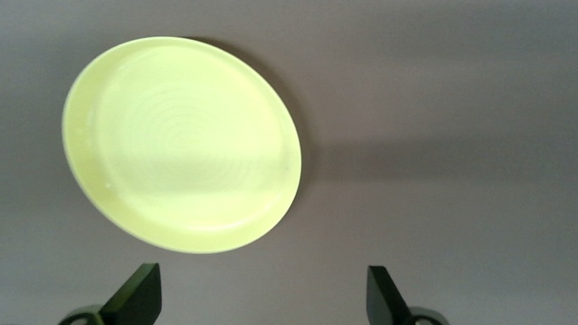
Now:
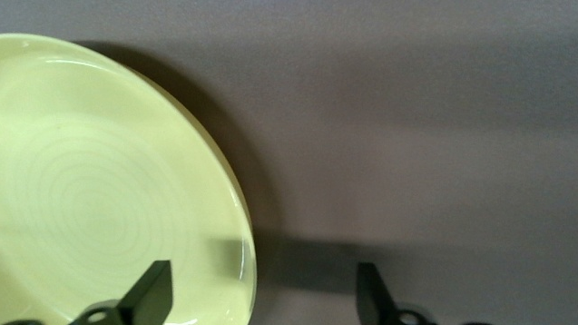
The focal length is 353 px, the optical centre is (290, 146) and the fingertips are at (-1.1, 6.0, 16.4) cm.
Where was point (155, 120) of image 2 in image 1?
[232, 79]
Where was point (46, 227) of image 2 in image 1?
[150, 159]
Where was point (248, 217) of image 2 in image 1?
[296, 134]
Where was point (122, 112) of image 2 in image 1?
[209, 77]
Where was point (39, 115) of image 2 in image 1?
[148, 87]
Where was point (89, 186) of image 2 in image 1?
[183, 128]
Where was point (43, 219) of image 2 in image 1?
[147, 154]
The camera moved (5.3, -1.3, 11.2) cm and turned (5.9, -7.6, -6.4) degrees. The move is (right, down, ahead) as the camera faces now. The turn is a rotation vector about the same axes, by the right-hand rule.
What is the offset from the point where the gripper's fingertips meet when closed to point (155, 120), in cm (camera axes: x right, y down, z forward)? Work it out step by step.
Match in image 1: (232, 79)
Lens distortion: small
With the camera's turn undone = (232, 79) rotated by (-5.9, 7.6, 6.4) degrees = (285, 113)
Parallax in x = 285 - 155 = 130 px
Pixels from centre = 285 - 290 = -5 px
Depth = (focal length × move right - pixels from centre × move ahead) / parallax = (353 × 5.3 - (-5) × 11.2) / 130 = (1870.9 - (-56)) / 130 = 1926.9 / 130 = 14.8 cm
Right of the camera = (x - centre x) × depth / focal length = (155 - 290) × 14.8 / 353 = -5.7 cm
Down from the camera = (y - centre y) × depth / focal length = (120 - 146) × 14.8 / 353 = -1.1 cm
Offset = (right, down, depth) - fingertips = (-5.7, -1.1, 14.8) - (-1.1, 6.0, 16.4) = (-4.6, -7.1, -1.6) cm
Between the fingers? no
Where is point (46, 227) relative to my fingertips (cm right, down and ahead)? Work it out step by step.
Match in image 1: (150, 159)
Lens distortion: small
With the camera's turn undone = (150, 159) rotated by (-5.9, 7.6, 6.4) degrees = (198, 182)
Parallax in x = 198 - 46 = 152 px
Pixels from centre = 198 - 290 = -92 px
Depth = (focal length × move right - pixels from centre × move ahead) / parallax = (353 × 5.3 - (-92) × 11.2) / 152 = (1870.9 - (-1030.4)) / 152 = 2901.3 / 152 = 19.1 cm
Right of the camera ≈ -13.4 cm
Down from the camera ≈ 4.4 cm
Offset = (right, down, depth) - fingertips = (-13.4, 4.4, 19.1) - (-1.1, 6.0, 16.4) = (-12.3, -1.6, 2.7) cm
Between the fingers? no
